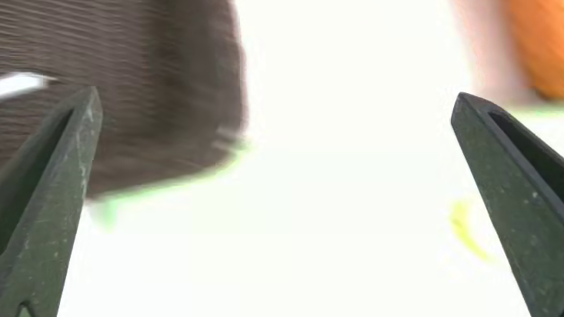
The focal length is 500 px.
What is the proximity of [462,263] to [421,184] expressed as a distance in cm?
6.0

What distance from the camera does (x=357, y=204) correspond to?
1.167 ft

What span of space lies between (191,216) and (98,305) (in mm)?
80

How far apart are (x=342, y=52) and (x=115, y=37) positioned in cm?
17.1

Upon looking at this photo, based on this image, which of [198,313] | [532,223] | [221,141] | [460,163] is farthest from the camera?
[460,163]

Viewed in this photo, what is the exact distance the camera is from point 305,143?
0.358 metres

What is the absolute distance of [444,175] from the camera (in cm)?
37.4

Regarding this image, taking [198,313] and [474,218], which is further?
[474,218]

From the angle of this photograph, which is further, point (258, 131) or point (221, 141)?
point (258, 131)

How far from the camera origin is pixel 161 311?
31.5 centimetres

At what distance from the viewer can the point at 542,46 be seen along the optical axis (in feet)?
1.211

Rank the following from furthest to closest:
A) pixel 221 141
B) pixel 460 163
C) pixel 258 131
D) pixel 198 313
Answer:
pixel 460 163 > pixel 258 131 > pixel 198 313 > pixel 221 141

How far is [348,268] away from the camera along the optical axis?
1.132 feet

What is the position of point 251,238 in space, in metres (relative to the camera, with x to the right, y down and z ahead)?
(-0.021, 0.053, 0.336)

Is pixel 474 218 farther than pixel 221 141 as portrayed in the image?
Yes

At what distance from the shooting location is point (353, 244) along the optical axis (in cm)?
34.9

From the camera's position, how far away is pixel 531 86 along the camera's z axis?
40.2 centimetres

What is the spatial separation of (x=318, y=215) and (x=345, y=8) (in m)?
0.169

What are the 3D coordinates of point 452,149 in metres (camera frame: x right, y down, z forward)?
(0.126, -0.007, 0.380)

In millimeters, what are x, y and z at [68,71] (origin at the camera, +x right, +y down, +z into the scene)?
(-146, -59, 325)

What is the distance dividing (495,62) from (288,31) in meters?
0.170

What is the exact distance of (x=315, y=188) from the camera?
352 mm

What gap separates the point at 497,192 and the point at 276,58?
285mm
